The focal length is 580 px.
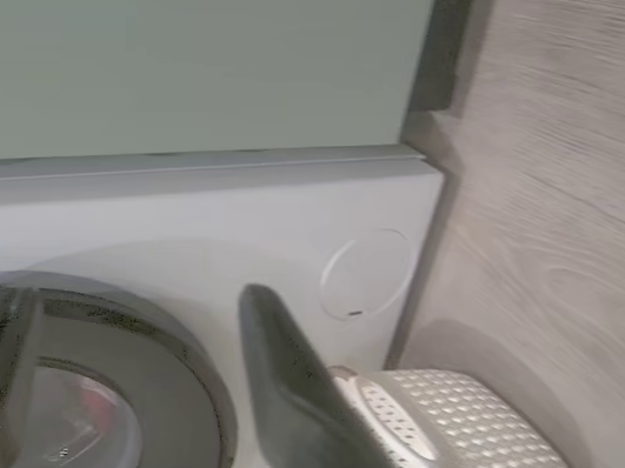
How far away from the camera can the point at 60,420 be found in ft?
2.172

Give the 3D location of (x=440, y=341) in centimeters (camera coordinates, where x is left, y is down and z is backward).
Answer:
(-14.6, 13.0, -74.9)

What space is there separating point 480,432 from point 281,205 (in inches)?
10.90

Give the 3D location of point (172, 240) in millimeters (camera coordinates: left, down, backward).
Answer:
(132, 6, -548)

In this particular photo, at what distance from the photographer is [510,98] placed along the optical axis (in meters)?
0.648

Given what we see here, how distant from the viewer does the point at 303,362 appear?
0.095m

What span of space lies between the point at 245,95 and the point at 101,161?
144 millimetres

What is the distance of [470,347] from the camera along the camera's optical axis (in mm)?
711

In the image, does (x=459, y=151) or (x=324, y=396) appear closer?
(x=324, y=396)

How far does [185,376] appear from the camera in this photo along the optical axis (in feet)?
1.879

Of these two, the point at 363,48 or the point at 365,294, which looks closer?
the point at 363,48

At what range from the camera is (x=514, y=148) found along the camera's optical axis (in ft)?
2.127

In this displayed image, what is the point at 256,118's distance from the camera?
0.550 m

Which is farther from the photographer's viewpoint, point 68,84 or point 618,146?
point 618,146

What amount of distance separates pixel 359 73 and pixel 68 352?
0.385 meters

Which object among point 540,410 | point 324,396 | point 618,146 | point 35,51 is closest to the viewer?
point 324,396

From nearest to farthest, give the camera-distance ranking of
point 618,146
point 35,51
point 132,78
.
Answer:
point 35,51
point 132,78
point 618,146

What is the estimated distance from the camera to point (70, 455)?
69.1 cm

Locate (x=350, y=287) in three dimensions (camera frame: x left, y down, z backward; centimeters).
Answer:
(-4.0, 6.2, -69.0)

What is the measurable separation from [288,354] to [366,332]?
2.140 ft

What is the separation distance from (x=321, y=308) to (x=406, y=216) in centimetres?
13.5

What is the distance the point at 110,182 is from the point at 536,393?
0.462m

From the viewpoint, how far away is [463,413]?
1.971 ft
